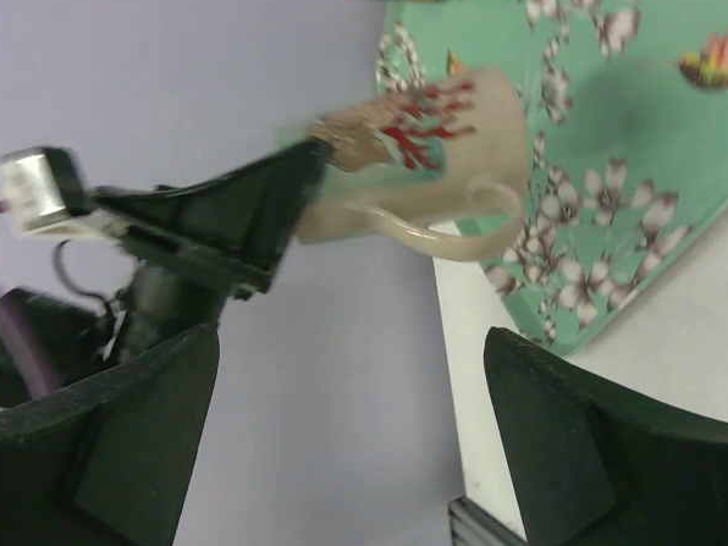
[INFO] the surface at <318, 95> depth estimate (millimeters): 609
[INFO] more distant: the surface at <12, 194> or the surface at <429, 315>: surface at <429, 315>
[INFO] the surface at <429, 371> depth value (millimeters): 654
